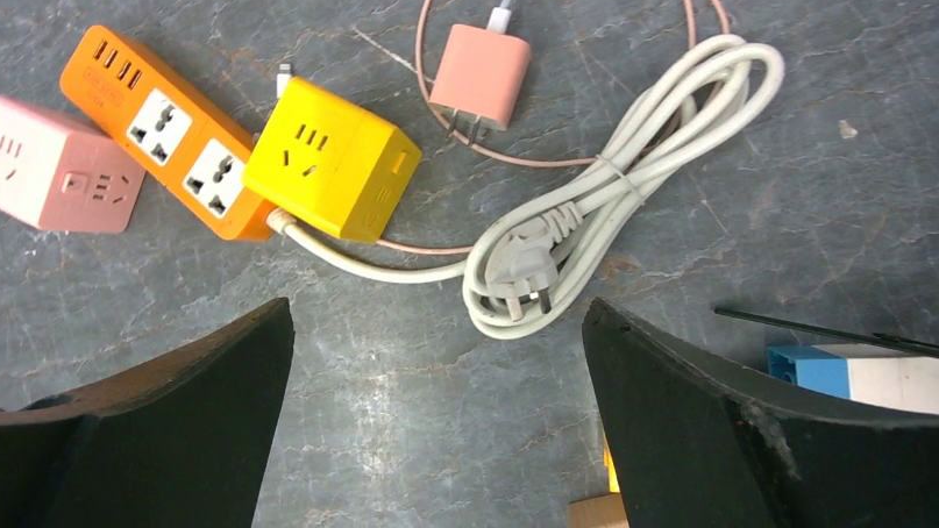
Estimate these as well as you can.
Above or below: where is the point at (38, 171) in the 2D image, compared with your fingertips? above
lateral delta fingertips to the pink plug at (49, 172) 21.2 cm to the left
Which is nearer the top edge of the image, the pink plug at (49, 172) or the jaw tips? the pink plug at (49, 172)
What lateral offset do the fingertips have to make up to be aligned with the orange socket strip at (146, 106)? 17.1 cm to the left
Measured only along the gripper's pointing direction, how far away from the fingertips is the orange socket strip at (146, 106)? about 16.6 cm
